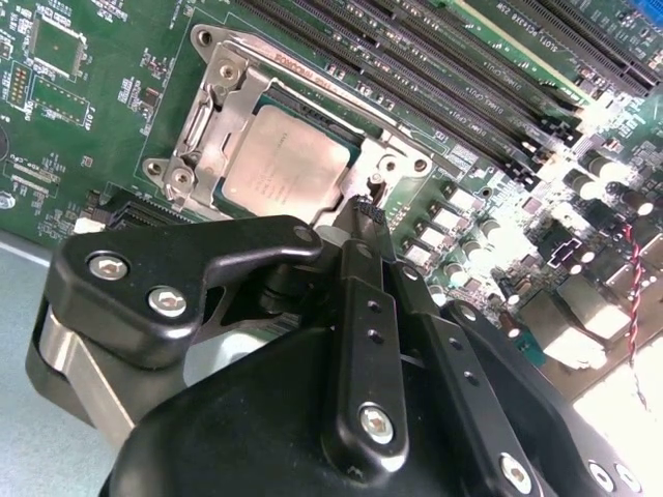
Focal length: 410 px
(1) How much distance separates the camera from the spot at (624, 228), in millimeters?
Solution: 163
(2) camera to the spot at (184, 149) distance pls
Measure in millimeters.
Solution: 159
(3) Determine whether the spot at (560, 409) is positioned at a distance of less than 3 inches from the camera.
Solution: No.
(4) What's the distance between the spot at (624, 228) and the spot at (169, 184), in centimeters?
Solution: 18.5
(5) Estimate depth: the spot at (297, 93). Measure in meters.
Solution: 0.151
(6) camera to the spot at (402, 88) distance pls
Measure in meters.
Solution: 0.151
